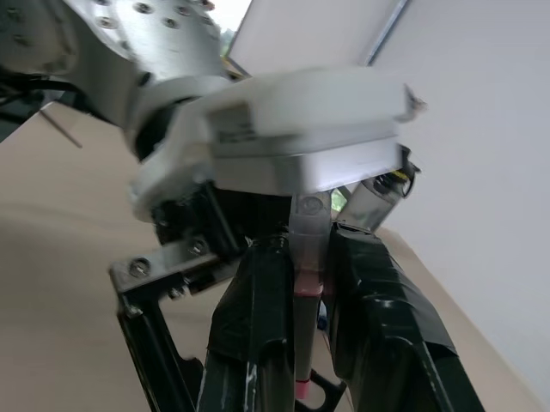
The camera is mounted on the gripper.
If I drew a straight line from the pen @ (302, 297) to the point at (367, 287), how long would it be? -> 2.5 cm
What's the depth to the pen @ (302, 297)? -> 8.5 cm
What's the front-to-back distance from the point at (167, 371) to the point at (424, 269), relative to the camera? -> 56.1 cm
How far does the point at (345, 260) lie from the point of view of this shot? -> 7.3 cm
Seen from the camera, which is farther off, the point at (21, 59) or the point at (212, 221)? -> The point at (21, 59)
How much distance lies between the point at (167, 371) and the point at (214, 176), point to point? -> 7.1 cm
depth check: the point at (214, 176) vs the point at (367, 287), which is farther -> The point at (214, 176)
